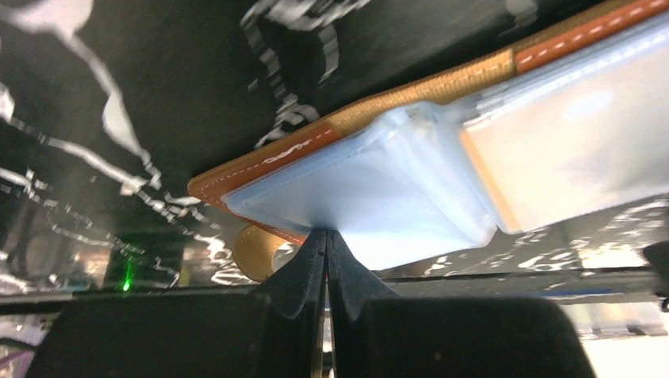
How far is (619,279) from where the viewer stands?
309 millimetres

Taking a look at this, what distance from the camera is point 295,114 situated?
0.091 m

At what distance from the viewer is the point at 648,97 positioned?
82 mm

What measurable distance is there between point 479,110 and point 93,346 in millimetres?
85

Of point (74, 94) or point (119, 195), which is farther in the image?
point (119, 195)

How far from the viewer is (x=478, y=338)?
3.1 cm

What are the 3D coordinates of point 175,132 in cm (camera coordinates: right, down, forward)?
(-4.4, -1.5, 9.4)

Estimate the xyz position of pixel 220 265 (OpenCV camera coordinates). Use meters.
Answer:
(-0.066, 0.044, 0.200)

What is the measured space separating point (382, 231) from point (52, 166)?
0.116 meters

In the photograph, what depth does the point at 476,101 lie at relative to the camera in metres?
0.082

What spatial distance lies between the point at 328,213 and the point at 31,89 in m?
0.090

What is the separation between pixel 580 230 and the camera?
0.182 m

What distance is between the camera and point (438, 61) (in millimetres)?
78

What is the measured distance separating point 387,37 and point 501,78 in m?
0.028

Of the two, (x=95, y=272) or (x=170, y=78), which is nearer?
(x=170, y=78)

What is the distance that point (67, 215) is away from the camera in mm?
134

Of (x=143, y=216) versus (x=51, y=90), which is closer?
(x=51, y=90)
